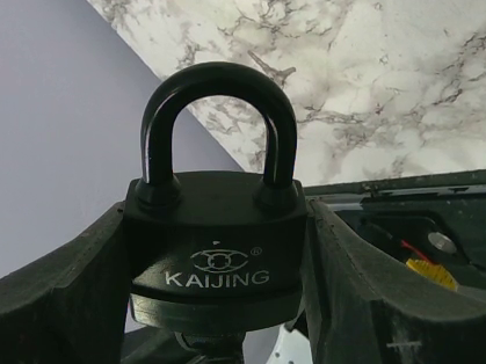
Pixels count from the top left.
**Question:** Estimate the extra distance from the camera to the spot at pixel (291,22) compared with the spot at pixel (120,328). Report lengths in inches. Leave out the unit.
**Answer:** 9.9

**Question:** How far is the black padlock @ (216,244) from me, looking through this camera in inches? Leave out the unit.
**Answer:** 5.0

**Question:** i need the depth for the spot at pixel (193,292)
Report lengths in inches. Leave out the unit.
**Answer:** 5.4

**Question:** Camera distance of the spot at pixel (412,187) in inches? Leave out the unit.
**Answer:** 17.2

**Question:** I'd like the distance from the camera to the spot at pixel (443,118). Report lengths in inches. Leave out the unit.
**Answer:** 13.1

